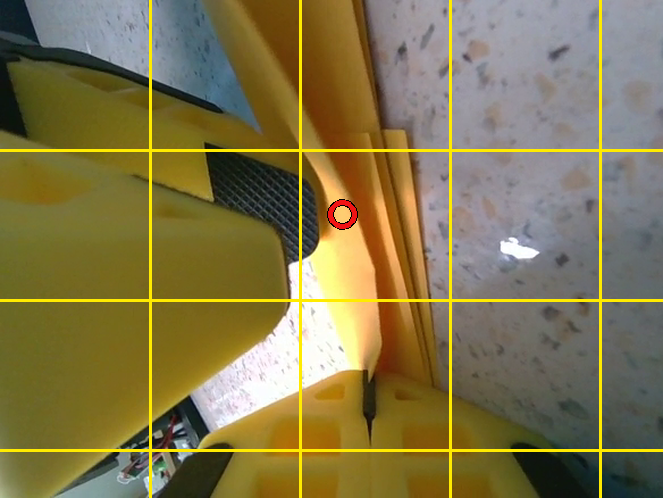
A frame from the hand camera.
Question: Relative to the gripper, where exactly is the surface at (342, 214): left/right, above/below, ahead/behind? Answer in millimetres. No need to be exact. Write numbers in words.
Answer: Left: five millimetres / up: thirty-nine millimetres / forward: five millimetres

